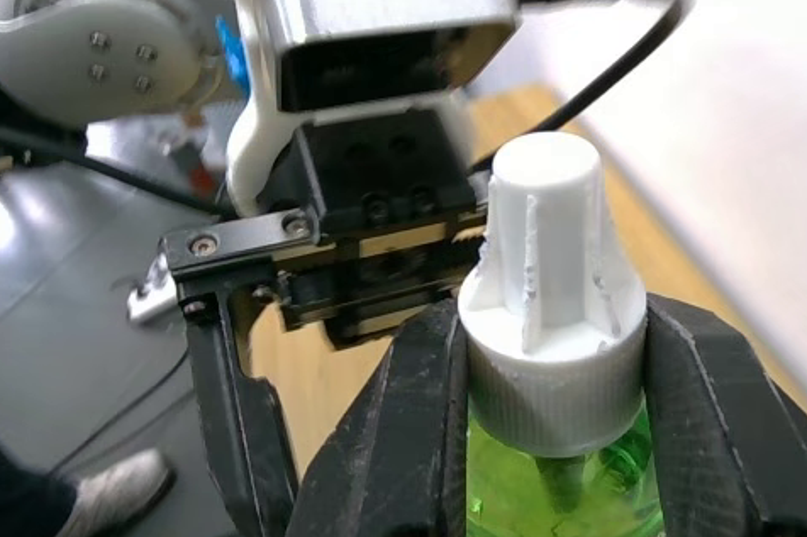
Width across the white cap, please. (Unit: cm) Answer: The white cap: about 2.4 cm.
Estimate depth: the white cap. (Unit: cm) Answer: I'd say 8.2 cm.
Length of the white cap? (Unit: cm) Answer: Probably 4.4 cm.
